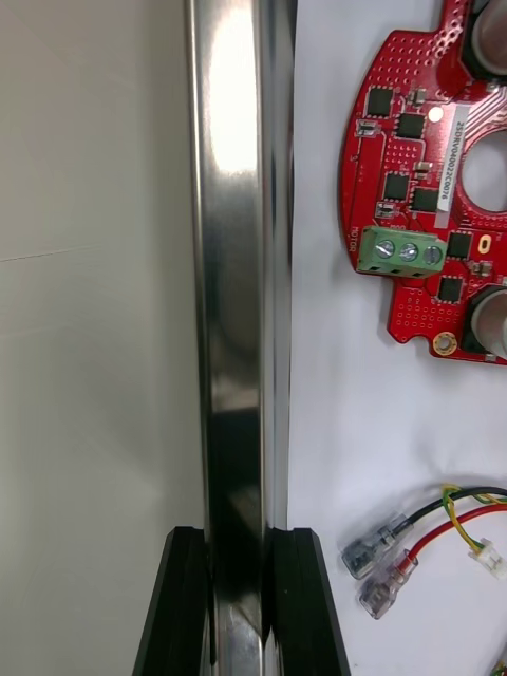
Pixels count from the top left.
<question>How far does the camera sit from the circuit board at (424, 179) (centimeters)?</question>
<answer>10.1 cm</answer>
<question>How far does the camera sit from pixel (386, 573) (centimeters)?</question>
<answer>12.8 cm</answer>
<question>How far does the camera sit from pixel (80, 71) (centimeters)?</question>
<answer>9.0 cm</answer>
